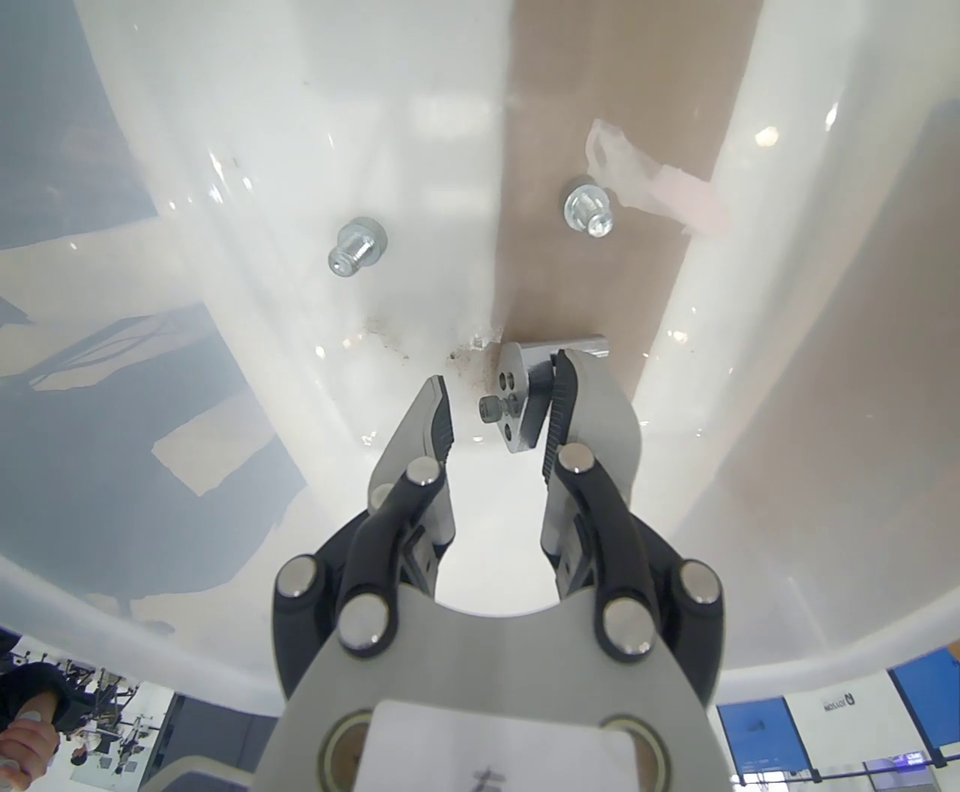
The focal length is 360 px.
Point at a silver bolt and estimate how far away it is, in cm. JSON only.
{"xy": [355, 247], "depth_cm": 9.8}
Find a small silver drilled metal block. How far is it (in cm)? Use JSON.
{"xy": [516, 389], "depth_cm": 12.5}
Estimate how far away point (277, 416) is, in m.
0.15
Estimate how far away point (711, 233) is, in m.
0.12
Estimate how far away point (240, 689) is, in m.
0.09
